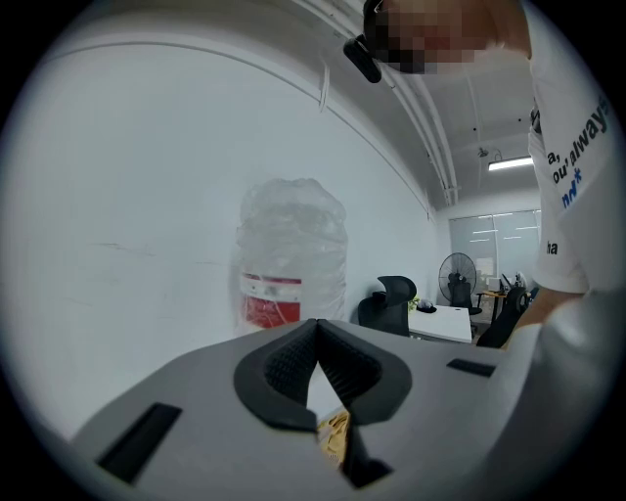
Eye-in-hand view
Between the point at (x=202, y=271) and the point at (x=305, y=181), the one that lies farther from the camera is the point at (x=202, y=271).
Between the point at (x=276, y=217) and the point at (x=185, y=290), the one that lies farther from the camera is the point at (x=185, y=290).
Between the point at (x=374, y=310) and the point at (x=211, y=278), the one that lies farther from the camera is the point at (x=374, y=310).
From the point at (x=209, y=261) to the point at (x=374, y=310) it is 30.9in.
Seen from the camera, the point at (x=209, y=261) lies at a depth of 14.0in.
